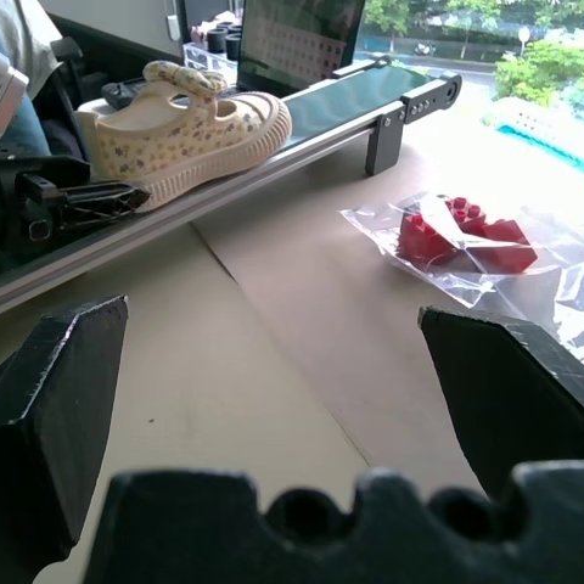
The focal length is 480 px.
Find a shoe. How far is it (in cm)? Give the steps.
Pixel: (162, 145)
Endpoints: (157, 63), (206, 180)
Size in pixels = sqrt((206 - 157)^2 + (180 - 63)^2) = 127 px
Physical size ≈ 9.1 cm
Depth = focal length * physical size / size in pixels = 480 * 9.1 / 127 = 34.4 cm
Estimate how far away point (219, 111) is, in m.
0.39
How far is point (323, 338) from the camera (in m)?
0.34
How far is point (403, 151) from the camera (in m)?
0.53
